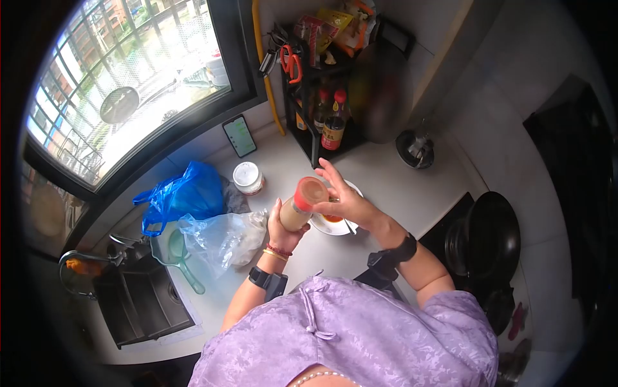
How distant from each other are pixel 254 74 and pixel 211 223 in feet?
1.351

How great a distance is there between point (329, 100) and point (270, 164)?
302 millimetres

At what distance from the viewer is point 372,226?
12.63 inches

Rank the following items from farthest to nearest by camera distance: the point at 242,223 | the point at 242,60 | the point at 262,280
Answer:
the point at 242,223 → the point at 242,60 → the point at 262,280

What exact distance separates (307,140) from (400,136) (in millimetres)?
355

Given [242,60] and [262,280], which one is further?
[242,60]

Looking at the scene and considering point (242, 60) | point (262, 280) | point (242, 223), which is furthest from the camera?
point (242, 223)

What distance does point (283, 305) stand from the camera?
0.854 feet

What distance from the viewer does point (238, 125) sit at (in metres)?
0.579

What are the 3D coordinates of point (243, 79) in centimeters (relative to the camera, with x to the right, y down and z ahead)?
(-22.6, -31.3, 47.0)

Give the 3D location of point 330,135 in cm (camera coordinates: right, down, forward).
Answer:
(2.2, -16.5, 59.8)

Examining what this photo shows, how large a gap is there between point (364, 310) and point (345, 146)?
1.834ft

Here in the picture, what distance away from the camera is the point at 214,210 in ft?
1.785

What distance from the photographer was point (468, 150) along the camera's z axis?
0.725 metres

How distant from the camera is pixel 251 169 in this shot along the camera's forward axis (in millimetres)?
591

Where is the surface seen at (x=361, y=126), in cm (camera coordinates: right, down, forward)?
(14.5, -23.2, 70.1)

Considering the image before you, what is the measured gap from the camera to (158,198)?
356 mm

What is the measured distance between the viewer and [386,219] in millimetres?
323

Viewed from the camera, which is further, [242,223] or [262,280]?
[242,223]

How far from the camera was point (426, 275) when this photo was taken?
1.015 feet

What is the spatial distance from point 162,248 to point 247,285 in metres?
0.474

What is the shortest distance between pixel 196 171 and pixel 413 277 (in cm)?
56.9
